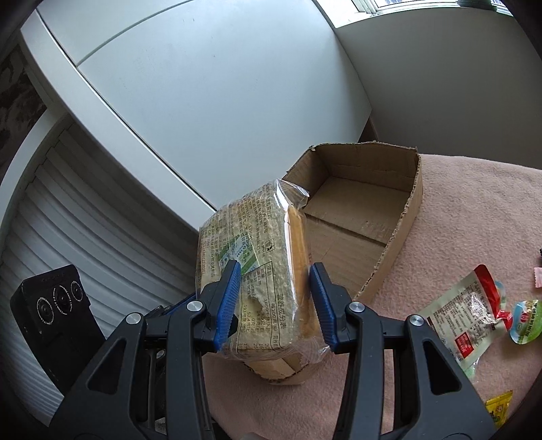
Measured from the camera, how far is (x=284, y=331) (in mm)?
90

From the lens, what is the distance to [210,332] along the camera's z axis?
64 millimetres

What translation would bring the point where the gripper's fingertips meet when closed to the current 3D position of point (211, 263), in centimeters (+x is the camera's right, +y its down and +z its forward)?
(-4.2, -0.3, 0.5)

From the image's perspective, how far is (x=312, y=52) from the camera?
14.86 inches

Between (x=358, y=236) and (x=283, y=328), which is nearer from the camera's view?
(x=283, y=328)

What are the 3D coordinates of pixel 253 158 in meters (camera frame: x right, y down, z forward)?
(-0.029, -0.086, 0.318)

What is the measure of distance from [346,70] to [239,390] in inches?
28.86

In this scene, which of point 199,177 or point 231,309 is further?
point 199,177

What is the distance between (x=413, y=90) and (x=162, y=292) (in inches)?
33.31

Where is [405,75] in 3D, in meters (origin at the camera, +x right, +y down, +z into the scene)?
(0.395, -0.405, 0.417)

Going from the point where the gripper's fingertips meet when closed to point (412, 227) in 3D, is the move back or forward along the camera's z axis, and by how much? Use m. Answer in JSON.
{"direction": "forward", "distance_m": 0.059}

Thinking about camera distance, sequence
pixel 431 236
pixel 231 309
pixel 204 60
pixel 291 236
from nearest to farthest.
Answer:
1. pixel 231 309
2. pixel 291 236
3. pixel 431 236
4. pixel 204 60

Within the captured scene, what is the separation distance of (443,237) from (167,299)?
47.5cm

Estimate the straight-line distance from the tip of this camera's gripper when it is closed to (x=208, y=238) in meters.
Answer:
0.05

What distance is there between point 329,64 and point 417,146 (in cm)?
43.5

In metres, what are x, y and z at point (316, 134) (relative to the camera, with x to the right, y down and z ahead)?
(0.094, -0.168, 0.413)

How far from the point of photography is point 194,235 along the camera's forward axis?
39.5cm

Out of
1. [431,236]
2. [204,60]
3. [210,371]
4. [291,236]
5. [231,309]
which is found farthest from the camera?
[204,60]

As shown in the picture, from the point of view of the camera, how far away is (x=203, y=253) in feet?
0.47

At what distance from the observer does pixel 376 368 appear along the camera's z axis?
42 mm

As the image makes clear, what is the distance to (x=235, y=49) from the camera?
0.26 m

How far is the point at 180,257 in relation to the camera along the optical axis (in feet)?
1.26

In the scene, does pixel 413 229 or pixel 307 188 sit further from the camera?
pixel 307 188

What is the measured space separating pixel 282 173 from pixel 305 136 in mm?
99

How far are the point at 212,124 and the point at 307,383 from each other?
0.33 meters

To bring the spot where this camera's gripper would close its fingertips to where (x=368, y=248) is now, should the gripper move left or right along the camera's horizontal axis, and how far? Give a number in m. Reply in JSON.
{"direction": "right", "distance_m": 0.103}

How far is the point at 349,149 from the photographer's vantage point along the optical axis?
0.24 m
